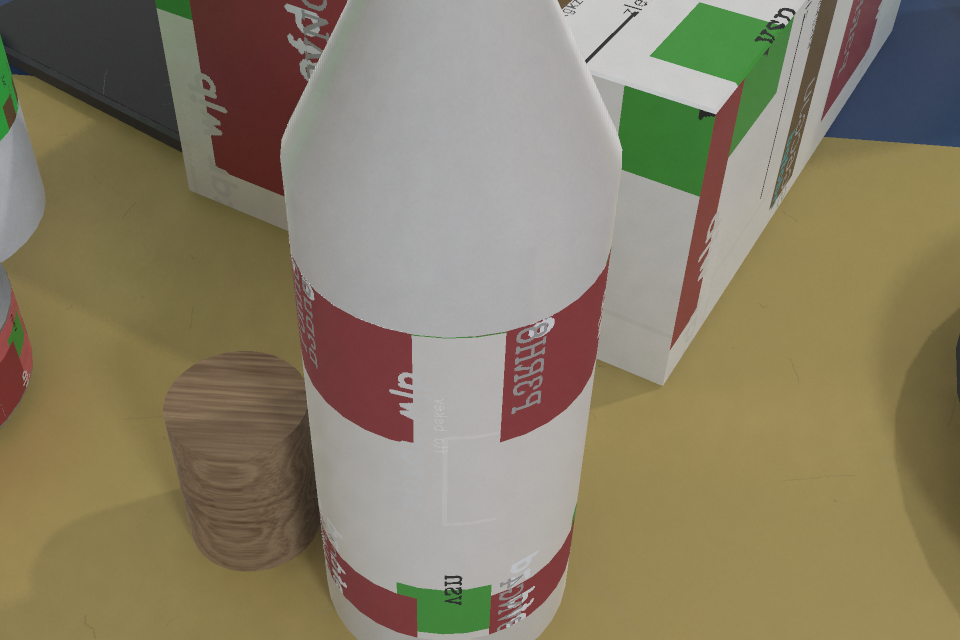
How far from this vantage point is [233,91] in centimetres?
37.7

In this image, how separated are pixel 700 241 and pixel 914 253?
0.396 ft

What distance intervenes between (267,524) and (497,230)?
133mm

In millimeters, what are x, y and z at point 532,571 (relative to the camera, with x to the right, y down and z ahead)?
(12, 58, 267)

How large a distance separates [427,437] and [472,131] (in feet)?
0.216

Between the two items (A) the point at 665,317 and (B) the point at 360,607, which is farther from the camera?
(A) the point at 665,317

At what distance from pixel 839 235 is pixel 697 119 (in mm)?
143

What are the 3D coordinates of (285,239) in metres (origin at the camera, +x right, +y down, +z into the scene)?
(-0.068, -0.028, 0.404)

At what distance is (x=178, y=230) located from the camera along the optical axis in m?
0.406

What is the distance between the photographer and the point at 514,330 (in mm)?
207

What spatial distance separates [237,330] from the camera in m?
0.370

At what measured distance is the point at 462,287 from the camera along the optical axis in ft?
0.648

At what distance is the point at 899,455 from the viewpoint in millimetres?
339

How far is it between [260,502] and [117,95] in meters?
0.230

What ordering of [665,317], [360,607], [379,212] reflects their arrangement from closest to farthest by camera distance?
[379,212]
[360,607]
[665,317]

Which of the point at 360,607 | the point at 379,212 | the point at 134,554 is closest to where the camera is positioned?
the point at 379,212

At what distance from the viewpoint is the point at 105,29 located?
1.602 ft

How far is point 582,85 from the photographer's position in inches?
7.85

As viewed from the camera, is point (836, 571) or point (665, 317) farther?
point (665, 317)

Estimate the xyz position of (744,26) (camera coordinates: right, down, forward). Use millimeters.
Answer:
(73, -81, 319)

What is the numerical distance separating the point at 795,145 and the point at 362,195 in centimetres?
25.5

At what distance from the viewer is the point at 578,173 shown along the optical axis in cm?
19.8

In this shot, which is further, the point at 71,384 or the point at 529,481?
the point at 71,384
